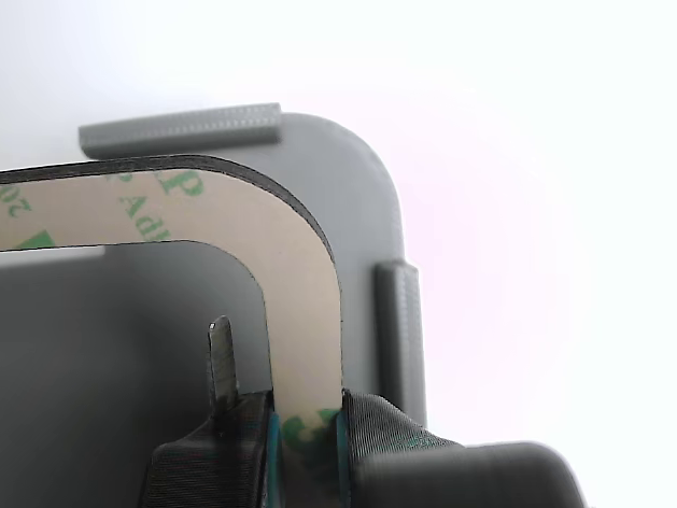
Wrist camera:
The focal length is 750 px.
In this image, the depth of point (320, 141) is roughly 21 cm.
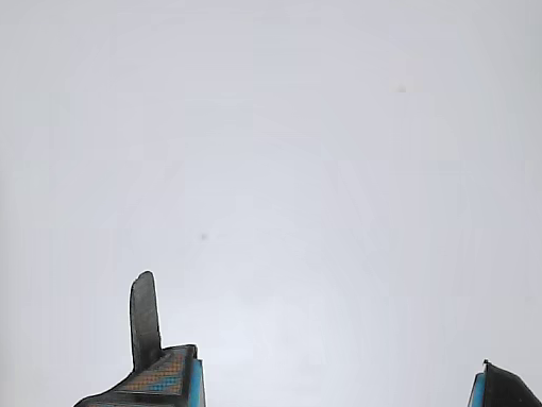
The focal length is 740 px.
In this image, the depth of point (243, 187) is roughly 33 cm.
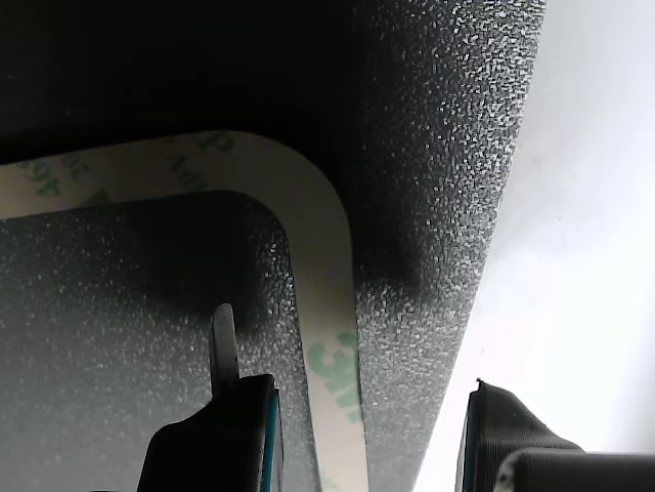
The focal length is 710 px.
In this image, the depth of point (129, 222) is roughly 13 cm.
